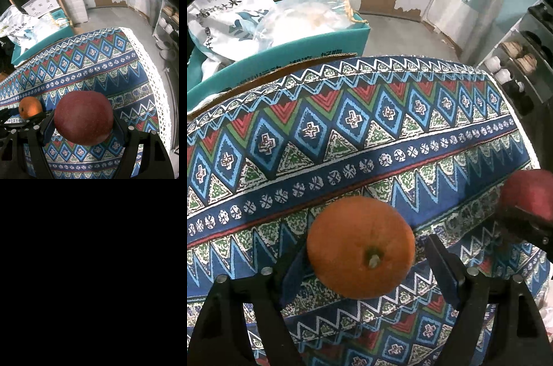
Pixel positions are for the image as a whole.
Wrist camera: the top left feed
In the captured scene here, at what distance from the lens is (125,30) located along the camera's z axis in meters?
0.169

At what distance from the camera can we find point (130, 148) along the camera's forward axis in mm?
51

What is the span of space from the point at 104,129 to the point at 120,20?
112.2 cm

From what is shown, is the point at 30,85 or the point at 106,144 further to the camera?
the point at 30,85

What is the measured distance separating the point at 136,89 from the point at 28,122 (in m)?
0.201

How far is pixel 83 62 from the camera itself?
0.607ft

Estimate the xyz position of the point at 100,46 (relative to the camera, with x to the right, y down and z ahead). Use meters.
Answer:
(0.028, -0.099, 0.178)

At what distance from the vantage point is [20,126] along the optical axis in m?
0.091

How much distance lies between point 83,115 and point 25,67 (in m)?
0.243

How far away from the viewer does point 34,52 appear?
0.999 feet

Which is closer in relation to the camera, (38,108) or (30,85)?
(38,108)

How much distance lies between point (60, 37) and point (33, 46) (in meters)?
0.125

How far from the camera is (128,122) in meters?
0.134

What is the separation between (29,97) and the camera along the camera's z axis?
0.517 feet

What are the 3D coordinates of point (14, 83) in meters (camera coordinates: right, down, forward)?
(-0.258, -0.020, 0.207)

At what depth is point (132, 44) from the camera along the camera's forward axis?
15.7 cm
